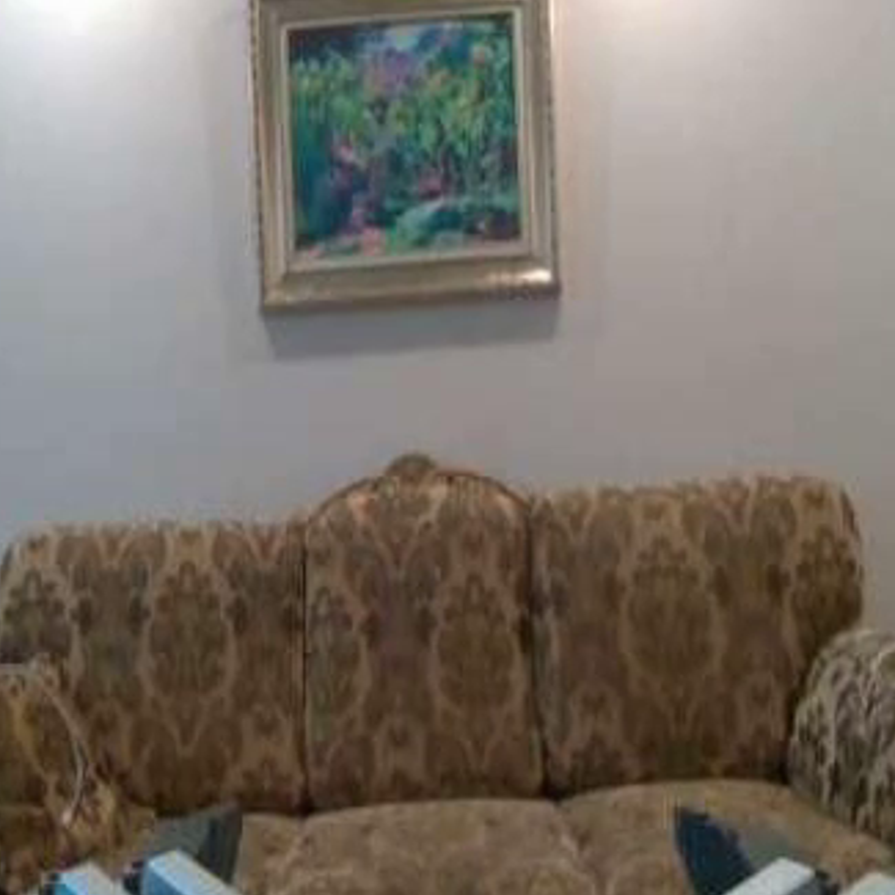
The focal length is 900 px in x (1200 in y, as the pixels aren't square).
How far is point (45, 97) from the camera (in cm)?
238.9
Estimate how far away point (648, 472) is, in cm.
235.9
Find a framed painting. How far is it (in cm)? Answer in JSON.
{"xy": [406, 147], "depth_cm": 236.0}
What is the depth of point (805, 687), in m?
1.978
